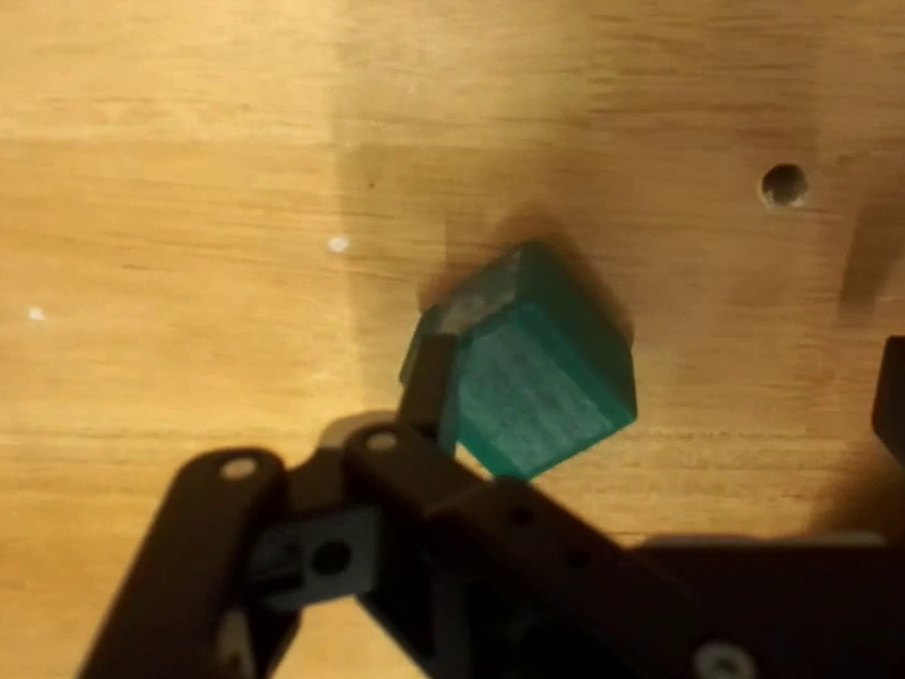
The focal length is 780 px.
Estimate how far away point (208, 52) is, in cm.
16.1
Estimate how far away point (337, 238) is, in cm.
18.2
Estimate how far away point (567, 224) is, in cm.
17.8
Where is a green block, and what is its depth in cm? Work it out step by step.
Pixel: (537, 390)
Edge pixels: (457, 286), (586, 446)
Size in the image = √((586 − 457)² + (446 − 286)²) = 206 px
True size ≈ 4.7 cm
Depth = focal length × true size / size in the image = 780 × 4.7 / 206 = 17.8 cm
